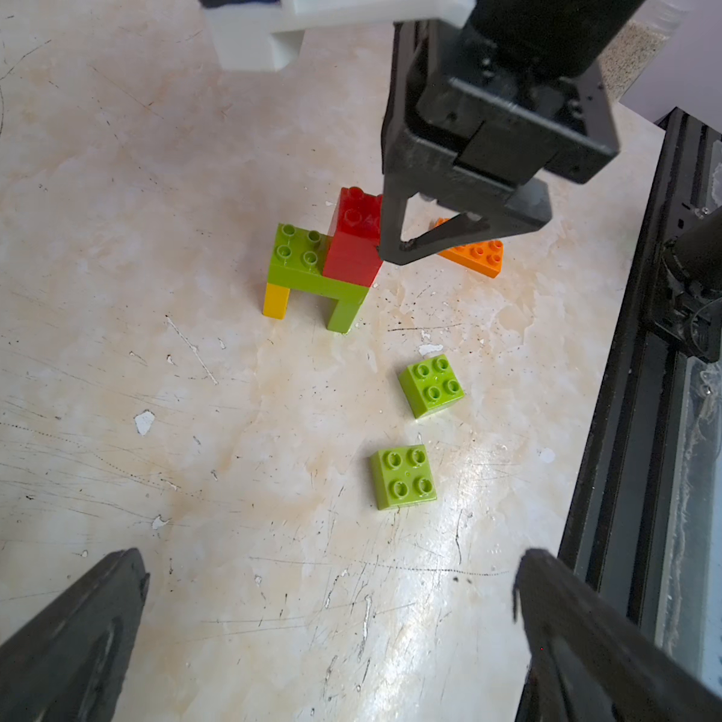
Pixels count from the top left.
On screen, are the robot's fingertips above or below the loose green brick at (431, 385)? In the 2D image, the robot's fingertips are below the loose green brick at (431, 385).
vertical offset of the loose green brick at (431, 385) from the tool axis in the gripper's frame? Move 5.7 centimetres down.
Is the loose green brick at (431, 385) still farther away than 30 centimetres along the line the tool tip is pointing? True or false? false
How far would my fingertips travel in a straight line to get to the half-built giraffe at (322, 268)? The half-built giraffe at (322, 268) is 17.9 centimetres away.
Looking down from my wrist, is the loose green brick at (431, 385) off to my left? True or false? false
